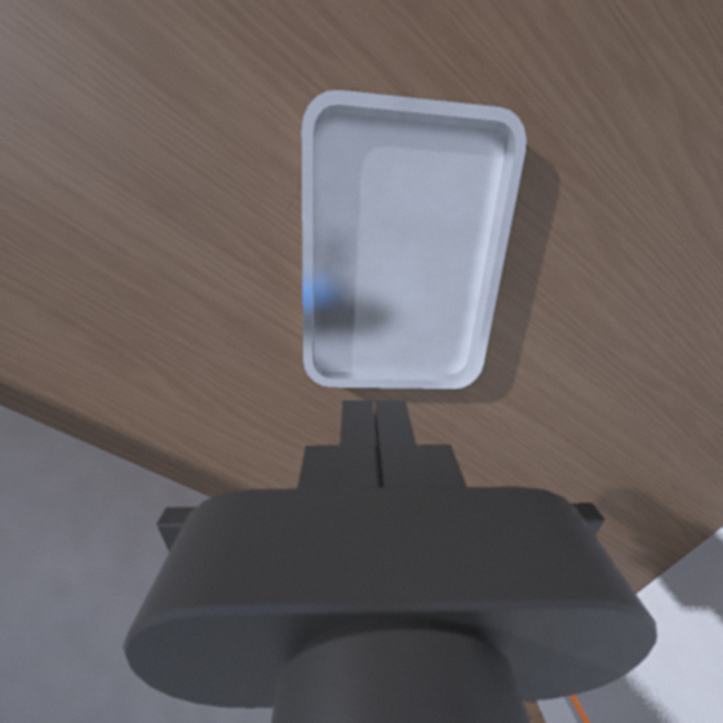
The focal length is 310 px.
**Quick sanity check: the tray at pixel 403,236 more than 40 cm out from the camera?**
no

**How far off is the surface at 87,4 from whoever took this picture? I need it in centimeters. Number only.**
15

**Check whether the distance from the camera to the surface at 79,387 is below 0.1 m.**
no

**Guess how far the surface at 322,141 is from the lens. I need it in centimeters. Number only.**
18

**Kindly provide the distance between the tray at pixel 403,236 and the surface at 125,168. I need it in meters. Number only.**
0.16

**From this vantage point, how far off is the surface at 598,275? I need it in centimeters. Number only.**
22

